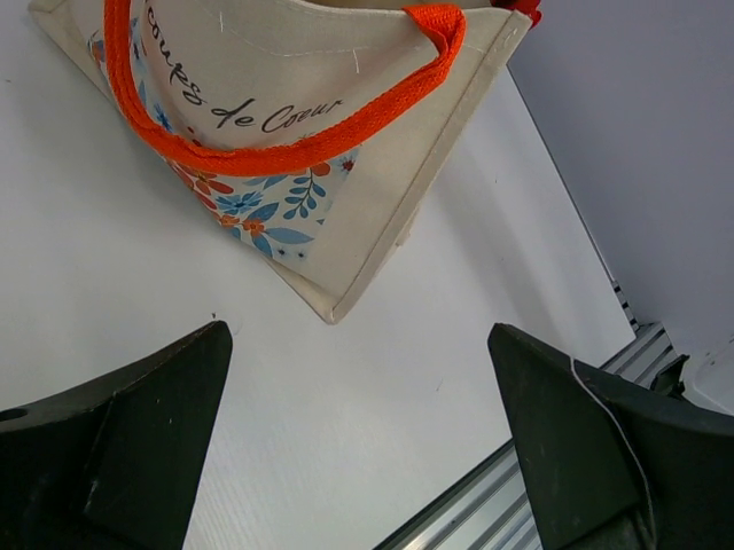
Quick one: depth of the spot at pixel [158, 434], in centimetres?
10.0 centimetres.
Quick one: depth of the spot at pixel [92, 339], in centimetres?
29.6 centimetres.
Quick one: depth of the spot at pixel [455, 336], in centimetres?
48.3 centimetres.
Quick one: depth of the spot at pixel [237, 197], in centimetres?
30.6 centimetres.
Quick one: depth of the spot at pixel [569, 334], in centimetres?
60.5 centimetres.
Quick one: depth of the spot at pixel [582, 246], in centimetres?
70.8 centimetres.
